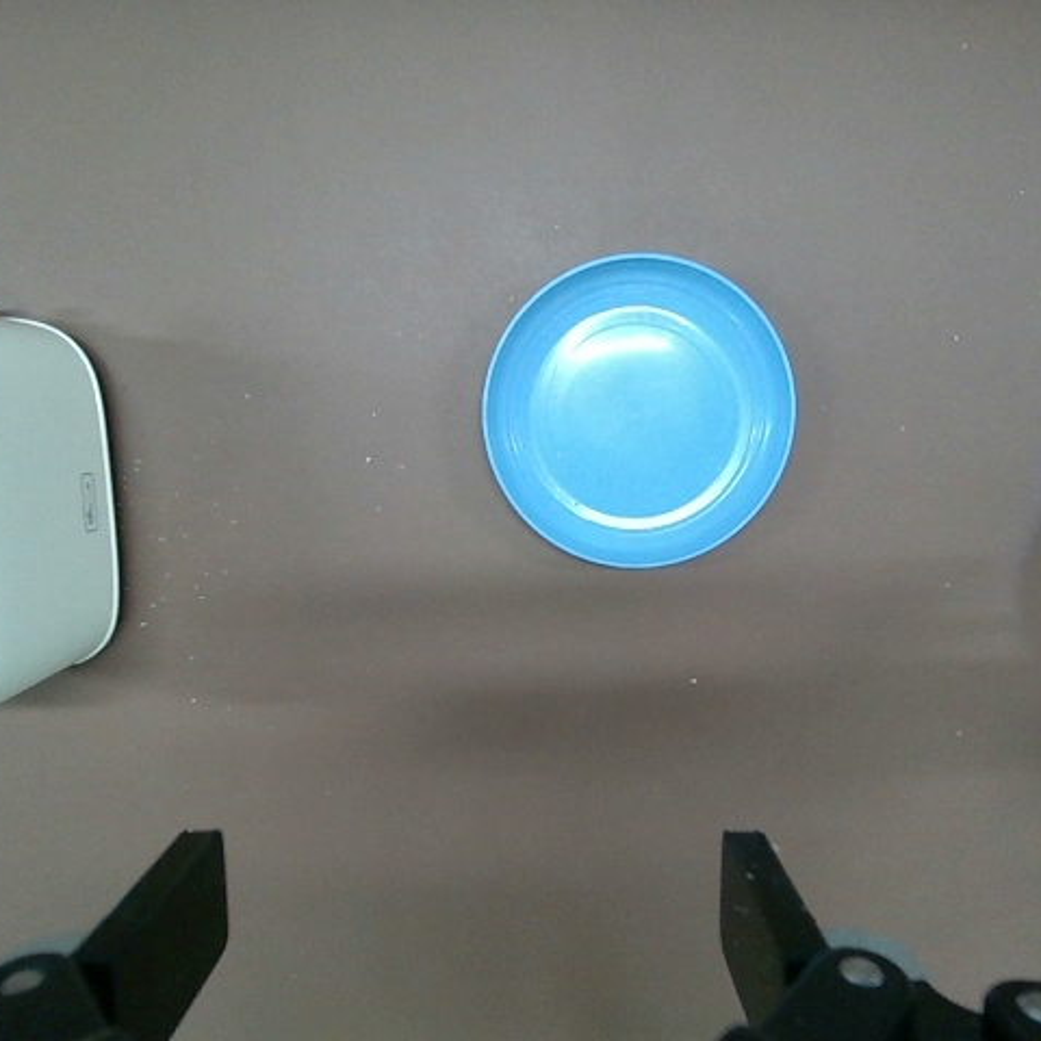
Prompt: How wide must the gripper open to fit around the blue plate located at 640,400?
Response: 19.8 cm

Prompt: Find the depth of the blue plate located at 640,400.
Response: 54.5 cm

